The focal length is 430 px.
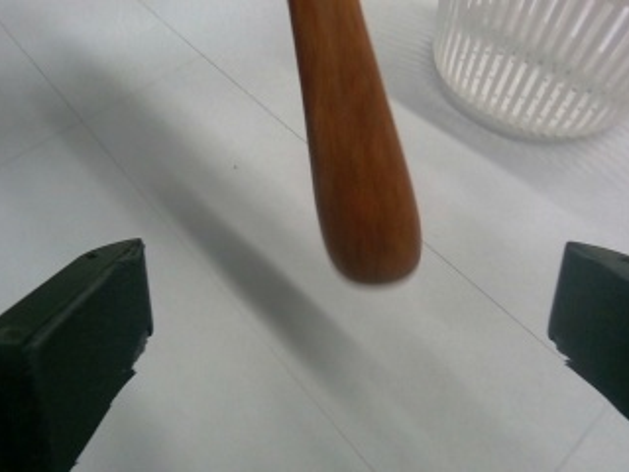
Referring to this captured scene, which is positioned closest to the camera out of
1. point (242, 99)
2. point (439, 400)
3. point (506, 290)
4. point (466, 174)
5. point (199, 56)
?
point (439, 400)

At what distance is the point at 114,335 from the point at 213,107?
22.0 cm

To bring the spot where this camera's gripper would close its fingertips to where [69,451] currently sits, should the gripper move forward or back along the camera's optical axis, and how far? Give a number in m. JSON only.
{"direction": "back", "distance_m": 0.047}

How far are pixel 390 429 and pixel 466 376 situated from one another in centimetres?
4.0

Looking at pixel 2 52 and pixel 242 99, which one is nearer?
pixel 242 99

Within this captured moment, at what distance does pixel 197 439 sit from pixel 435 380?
10.3 cm

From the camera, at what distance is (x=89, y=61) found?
0.976ft

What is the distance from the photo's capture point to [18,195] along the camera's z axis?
24.0 cm

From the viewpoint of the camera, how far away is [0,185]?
0.244 m

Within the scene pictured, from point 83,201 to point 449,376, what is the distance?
211 millimetres

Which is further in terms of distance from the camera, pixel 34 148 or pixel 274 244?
pixel 34 148

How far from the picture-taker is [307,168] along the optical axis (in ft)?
0.803

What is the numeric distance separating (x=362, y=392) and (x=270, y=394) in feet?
0.130

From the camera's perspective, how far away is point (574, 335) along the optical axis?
0.300 feet

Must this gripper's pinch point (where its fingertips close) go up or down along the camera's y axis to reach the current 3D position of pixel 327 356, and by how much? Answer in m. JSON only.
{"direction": "down", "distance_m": 0.045}

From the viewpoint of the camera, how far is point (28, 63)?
0.298 meters

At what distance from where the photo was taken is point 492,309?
19.9 centimetres

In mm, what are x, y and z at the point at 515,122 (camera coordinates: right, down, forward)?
(116, -65, 246)

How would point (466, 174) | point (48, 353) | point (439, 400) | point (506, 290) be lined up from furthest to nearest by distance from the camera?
point (466, 174), point (506, 290), point (439, 400), point (48, 353)

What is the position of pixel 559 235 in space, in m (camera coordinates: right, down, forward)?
(0.125, 0.000, 0.218)

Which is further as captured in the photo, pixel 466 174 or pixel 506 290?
pixel 466 174

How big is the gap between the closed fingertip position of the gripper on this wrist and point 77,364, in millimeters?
65

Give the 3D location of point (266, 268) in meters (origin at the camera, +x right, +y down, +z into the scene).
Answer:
(-0.024, 0.016, 0.214)

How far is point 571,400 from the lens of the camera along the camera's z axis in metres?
0.178

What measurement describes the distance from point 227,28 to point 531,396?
302 millimetres

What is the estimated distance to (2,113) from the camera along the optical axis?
274 mm

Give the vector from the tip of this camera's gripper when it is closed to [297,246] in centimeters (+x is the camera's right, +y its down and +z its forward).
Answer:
(-1.6, -0.3, 10.7)
